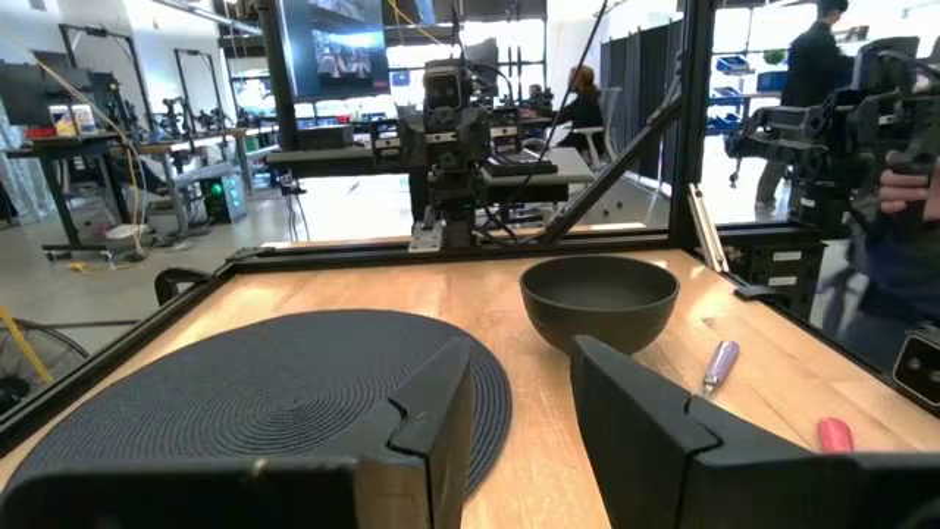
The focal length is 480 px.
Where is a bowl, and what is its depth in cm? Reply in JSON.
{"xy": [602, 296], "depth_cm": 50.7}
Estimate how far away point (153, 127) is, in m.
4.351
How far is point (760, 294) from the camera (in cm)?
55.7
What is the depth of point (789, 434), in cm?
34.0
